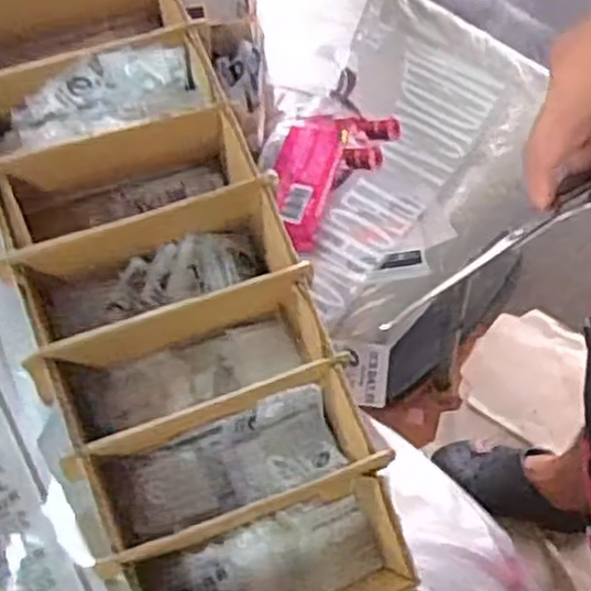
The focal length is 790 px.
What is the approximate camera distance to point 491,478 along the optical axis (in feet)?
3.928

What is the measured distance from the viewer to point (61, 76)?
1.724 feet

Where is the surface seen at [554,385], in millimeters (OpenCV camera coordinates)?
(449, 156, 1344)

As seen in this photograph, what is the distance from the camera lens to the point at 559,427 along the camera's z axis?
130.0 centimetres

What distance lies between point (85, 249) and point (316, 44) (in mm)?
312

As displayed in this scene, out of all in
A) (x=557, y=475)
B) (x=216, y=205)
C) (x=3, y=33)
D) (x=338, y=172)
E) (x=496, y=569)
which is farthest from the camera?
(x=557, y=475)

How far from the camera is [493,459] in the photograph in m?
1.224

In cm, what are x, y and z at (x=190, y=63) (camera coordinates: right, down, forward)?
(-7.0, -15.7, 54.0)

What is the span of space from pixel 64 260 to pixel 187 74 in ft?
0.516

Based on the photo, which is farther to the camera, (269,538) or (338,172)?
(338,172)

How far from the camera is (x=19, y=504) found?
511 millimetres

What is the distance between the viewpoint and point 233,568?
0.491 metres

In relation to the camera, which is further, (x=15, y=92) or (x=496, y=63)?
(x=496, y=63)

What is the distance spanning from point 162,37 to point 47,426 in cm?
26.5

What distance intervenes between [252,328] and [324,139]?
0.606ft

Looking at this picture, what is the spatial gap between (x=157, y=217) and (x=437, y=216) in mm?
218

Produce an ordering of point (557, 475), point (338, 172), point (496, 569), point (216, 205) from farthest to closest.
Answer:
point (557, 475) > point (496, 569) > point (338, 172) > point (216, 205)

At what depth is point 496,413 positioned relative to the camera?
4.390 feet

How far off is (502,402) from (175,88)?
97.3 cm

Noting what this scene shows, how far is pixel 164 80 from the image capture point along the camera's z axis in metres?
0.546

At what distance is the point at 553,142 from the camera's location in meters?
0.397

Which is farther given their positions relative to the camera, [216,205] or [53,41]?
[53,41]

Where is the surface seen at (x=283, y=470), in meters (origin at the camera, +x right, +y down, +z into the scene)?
(-0.007, 0.111, 0.498)
